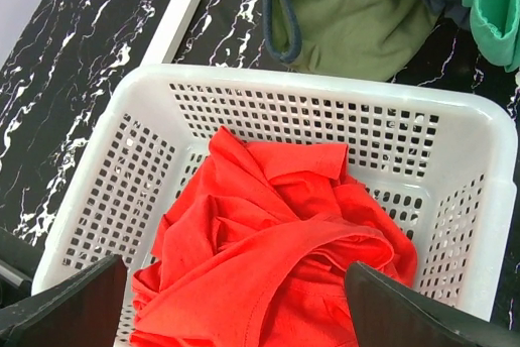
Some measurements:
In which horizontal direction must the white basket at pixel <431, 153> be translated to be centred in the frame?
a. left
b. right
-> a
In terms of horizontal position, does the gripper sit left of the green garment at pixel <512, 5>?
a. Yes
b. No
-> a
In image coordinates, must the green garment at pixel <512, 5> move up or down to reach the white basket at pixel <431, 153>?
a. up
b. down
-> b
